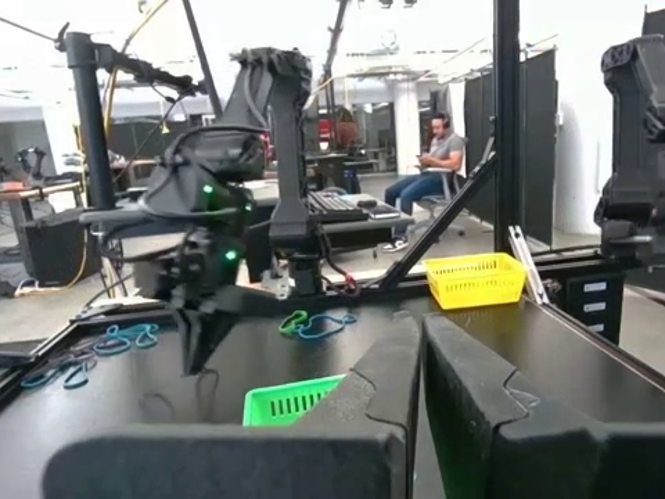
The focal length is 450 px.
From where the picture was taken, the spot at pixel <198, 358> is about 510 millimetres away.
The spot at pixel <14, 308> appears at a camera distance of 3667 millimetres.
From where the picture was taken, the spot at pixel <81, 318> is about 796 millimetres away.
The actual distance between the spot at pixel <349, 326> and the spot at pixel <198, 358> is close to 240 millimetres.
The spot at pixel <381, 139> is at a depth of 4511 millimetres.
